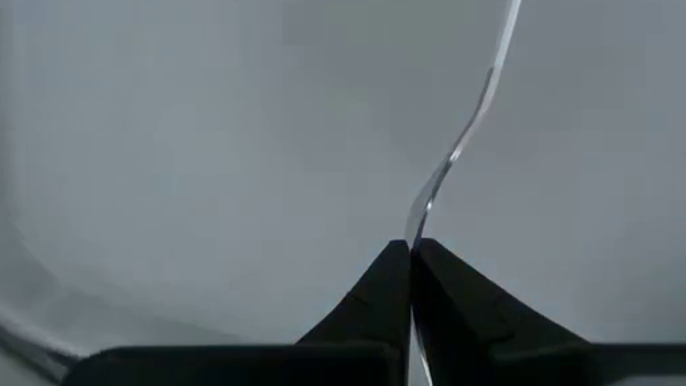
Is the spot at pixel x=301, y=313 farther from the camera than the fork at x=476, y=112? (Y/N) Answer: Y.
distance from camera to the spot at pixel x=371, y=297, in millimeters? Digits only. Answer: 74
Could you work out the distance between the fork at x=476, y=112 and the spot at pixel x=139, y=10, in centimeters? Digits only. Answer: 14.8
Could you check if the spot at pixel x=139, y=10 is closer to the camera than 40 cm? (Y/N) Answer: Y.
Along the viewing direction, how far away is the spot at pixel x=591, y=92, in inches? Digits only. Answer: 6.6
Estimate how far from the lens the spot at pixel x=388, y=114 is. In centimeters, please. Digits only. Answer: 18.5
